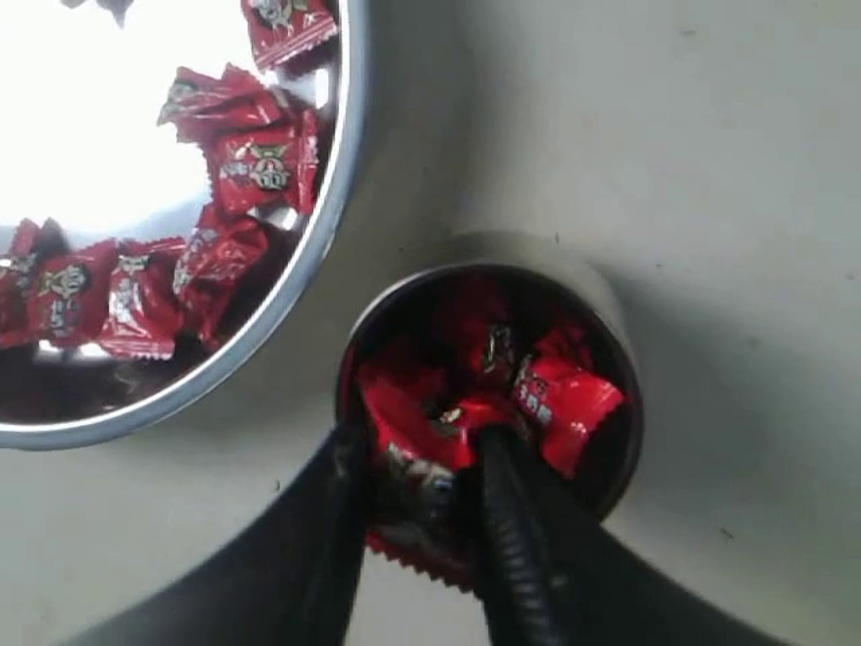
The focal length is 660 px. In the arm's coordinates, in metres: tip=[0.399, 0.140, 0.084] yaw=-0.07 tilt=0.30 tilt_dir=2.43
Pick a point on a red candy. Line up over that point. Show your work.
Red candy: pixel (416, 530)
Spot straight below the gripper: (425, 471)
Error right in the image ~ 0.001 m
Error up in the image ~ -0.003 m
Image right, in the arm's axes = (cos(yaw), sin(yaw)) = (cos(-0.07), sin(-0.07)) = (0.998, -0.070)
Image up, in the arm's axes = (-sin(yaw), cos(yaw)) = (0.070, 0.998)
Move = error right * image right + error up * image up = 0.001 * (0.998, -0.070) + (-0.003) * (0.070, 0.998) = (0.001, -0.003) m
Goal = tip + move = (0.399, 0.140) + (0.001, -0.003) = (0.400, 0.137) m
Length of the move = sqrt(0.001**2 + (-0.003)**2) = 0.003 m
Lined up before the move (within 0.02 m)? 0.003 < 0.02, so yes
